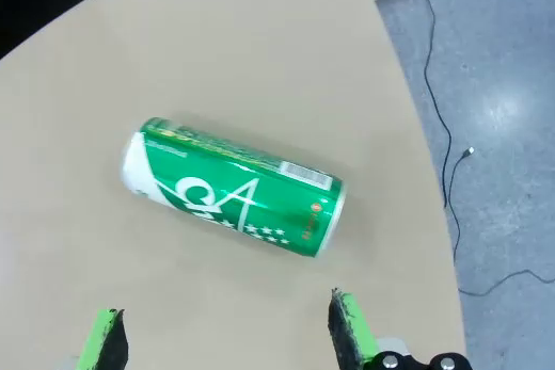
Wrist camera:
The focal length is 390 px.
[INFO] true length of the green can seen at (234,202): 13.0 centimetres
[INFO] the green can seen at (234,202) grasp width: 4.7 centimetres
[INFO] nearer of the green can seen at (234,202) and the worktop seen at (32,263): The green can
